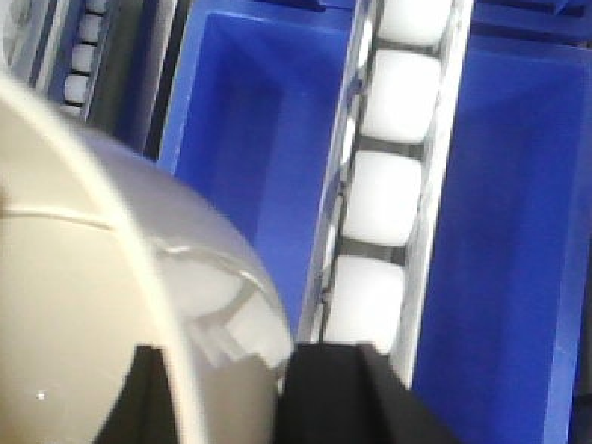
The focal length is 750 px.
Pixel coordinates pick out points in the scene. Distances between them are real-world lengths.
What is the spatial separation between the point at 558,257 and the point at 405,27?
0.38 metres

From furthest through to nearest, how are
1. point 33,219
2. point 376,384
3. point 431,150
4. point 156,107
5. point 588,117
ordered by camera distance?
point 156,107
point 588,117
point 431,150
point 33,219
point 376,384

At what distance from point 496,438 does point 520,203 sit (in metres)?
0.20

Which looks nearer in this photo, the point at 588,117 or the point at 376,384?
the point at 376,384

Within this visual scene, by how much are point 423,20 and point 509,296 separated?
0.47 metres

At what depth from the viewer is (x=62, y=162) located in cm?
14.4

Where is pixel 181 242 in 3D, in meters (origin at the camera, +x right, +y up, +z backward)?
(-0.016, -0.003, -0.104)

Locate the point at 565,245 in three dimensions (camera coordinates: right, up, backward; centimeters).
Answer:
(19.8, -1.7, -57.3)

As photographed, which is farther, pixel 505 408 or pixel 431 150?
pixel 505 408

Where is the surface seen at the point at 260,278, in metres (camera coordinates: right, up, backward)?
(-0.006, -0.010, -0.132)

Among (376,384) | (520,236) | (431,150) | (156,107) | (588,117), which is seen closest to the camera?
(376,384)

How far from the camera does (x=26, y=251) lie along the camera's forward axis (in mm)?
170

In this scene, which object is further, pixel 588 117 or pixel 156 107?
pixel 156 107

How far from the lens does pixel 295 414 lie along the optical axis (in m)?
0.10

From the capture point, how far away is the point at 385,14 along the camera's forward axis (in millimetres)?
258

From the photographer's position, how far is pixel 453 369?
0.71 m

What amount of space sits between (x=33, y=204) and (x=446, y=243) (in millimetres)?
594

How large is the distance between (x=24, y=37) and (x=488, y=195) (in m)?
0.54

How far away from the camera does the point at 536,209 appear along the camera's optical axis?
2.116ft

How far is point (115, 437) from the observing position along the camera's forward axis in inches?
3.44

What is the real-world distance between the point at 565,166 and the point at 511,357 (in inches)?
6.60

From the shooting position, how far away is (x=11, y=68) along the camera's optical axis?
11.46 inches

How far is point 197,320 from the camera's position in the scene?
96 millimetres
